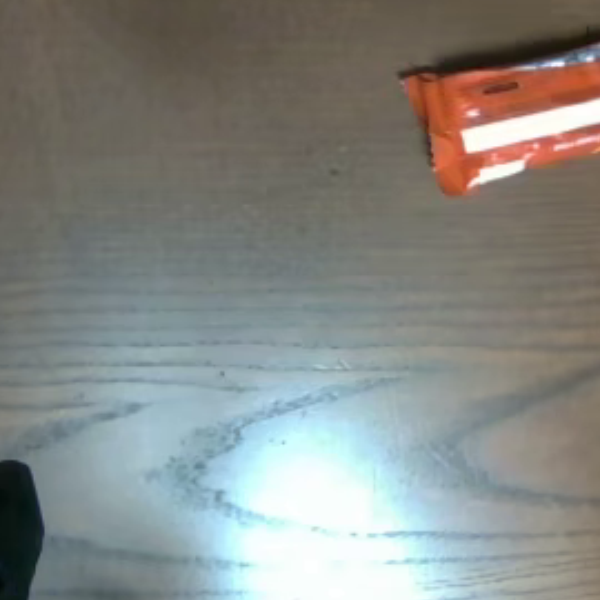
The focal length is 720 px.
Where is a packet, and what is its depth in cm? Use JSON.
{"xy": [592, 101], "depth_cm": 29.9}
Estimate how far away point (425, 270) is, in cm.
30.8
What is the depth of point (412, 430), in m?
0.315
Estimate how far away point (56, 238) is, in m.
0.275
